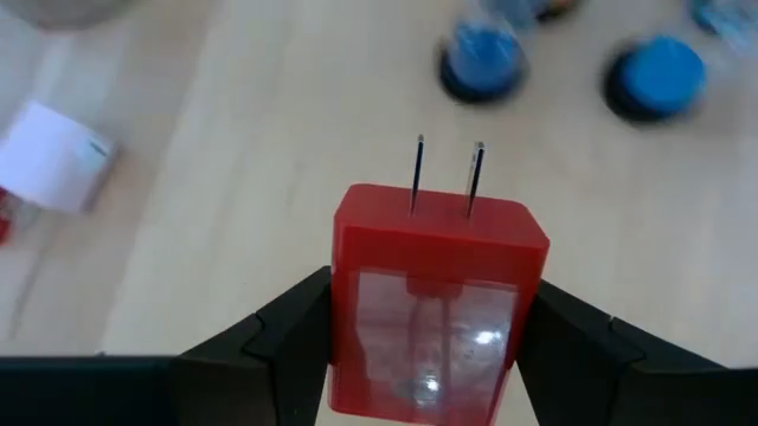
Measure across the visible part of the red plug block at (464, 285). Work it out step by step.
Real span ≈ 4.5 cm
Opposite edges: (333, 278), (537, 289)
Apparent span = sqrt((537 - 333)^2 + (289 - 278)^2) = 204 px
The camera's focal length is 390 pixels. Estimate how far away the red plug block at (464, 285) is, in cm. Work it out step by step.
Depth = focal length * real span / apparent span = 390 * 4.5 / 204 = 8.6 cm
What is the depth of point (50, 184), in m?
0.181
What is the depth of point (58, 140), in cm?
18.4
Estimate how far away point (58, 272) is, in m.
0.198
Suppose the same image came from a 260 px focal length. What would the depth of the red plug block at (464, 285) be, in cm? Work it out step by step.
Depth = focal length * real span / apparent span = 260 * 4.5 / 204 = 5.7 cm
